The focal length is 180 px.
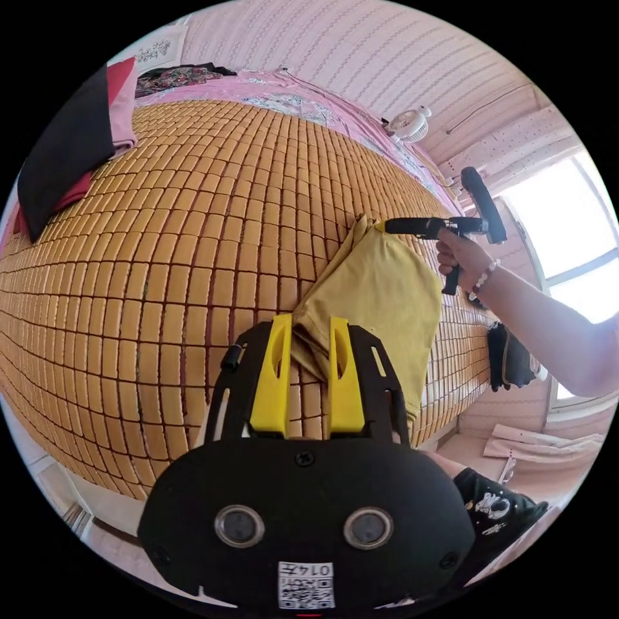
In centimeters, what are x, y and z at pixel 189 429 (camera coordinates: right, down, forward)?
(-12.0, 11.1, 13.3)

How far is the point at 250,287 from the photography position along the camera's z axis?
190 millimetres

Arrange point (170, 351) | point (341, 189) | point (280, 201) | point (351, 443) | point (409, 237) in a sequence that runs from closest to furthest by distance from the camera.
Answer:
1. point (351, 443)
2. point (170, 351)
3. point (280, 201)
4. point (341, 189)
5. point (409, 237)

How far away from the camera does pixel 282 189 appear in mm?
246

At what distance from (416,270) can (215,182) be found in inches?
14.62

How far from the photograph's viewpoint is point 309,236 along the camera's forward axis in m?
0.243

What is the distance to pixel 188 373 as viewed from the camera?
0.147 metres

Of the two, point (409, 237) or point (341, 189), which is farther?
point (409, 237)

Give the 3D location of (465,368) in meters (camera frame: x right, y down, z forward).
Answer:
(0.415, 0.142, 0.377)

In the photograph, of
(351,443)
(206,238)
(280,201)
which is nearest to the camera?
(351,443)

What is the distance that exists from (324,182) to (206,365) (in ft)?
1.166

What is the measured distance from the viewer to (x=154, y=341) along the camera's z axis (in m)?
0.136

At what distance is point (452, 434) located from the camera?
1.196 metres

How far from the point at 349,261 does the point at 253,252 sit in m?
0.128

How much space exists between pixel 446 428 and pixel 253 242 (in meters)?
1.914

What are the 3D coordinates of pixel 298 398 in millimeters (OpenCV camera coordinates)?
(-15, 90, 187)

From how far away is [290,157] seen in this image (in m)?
0.272

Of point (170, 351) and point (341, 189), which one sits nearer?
point (170, 351)

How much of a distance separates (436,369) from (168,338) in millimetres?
432

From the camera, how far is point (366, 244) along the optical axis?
0.263m

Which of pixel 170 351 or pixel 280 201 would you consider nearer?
pixel 170 351

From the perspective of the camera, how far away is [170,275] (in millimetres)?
153

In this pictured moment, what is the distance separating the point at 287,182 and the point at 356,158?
29.0 cm
